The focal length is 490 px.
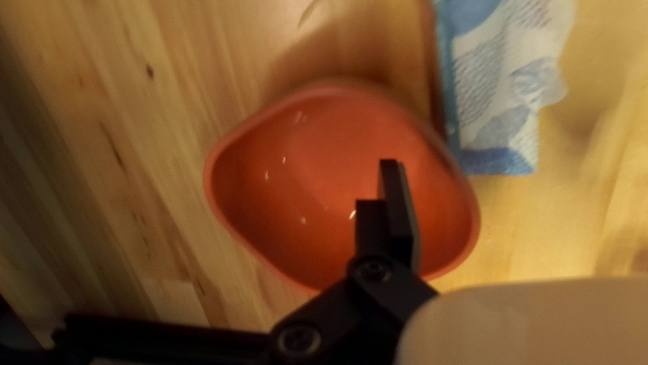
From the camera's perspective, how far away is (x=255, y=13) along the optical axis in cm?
17.8

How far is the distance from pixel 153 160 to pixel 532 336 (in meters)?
0.203

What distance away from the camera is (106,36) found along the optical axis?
198 millimetres

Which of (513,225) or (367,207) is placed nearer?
(367,207)

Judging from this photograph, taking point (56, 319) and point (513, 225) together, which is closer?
point (513, 225)

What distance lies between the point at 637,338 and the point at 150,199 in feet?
0.752

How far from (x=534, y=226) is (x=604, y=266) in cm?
4.0

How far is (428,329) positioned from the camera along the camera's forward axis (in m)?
0.072

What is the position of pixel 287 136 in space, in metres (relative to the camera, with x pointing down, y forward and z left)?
(-0.020, 0.205, 0.015)

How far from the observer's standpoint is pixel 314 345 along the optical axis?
9.2 centimetres

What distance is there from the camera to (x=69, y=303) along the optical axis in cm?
33.4

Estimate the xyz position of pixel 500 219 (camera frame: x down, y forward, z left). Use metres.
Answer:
(0.016, 0.212, -0.079)

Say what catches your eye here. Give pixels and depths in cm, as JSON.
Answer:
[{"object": "orange bowl", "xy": [289, 194], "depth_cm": 21.7}]

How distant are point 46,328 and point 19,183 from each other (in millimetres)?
148

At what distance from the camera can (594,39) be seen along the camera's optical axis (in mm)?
157

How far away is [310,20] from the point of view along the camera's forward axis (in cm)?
17.5

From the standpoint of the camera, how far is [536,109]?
17.6 centimetres

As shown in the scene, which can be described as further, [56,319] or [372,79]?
[56,319]
